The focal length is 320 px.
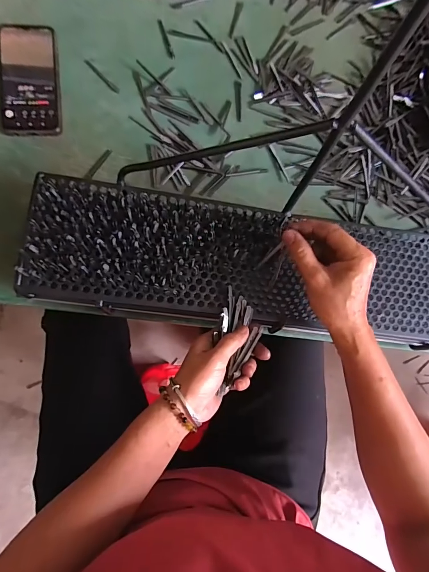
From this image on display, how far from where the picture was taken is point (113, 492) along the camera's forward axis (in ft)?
0.918

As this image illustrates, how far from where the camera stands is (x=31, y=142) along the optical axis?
1.619 feet

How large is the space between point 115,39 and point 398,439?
2.151ft

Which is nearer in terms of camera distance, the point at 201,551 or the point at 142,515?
the point at 201,551

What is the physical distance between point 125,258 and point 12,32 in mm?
406

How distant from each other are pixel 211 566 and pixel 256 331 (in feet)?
0.730

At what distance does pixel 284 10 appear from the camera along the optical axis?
58.3cm

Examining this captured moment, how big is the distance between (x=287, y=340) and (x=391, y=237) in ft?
0.641

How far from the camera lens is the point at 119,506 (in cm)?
28.4

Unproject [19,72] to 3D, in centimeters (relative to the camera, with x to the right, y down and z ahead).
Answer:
(-27.3, -29.6, 52.2)

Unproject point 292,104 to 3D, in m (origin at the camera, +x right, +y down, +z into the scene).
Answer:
(0.126, -0.279, 0.537)

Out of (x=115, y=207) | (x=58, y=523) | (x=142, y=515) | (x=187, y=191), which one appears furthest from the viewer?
(x=187, y=191)

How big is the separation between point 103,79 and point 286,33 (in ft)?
0.999

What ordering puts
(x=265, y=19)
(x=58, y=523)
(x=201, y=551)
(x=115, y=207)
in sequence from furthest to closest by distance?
1. (x=265, y=19)
2. (x=115, y=207)
3. (x=58, y=523)
4. (x=201, y=551)

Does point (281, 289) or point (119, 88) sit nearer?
point (281, 289)

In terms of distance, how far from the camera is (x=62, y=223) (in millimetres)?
384

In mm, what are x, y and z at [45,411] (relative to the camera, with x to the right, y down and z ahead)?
(-253, 192, 488)

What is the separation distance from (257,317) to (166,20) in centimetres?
49.3

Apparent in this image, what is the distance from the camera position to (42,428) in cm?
47.7

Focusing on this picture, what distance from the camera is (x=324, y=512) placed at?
38.45 inches

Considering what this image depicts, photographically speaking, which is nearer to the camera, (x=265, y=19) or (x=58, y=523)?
(x=58, y=523)

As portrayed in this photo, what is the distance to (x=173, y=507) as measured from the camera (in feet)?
1.074

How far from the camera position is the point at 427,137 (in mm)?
522
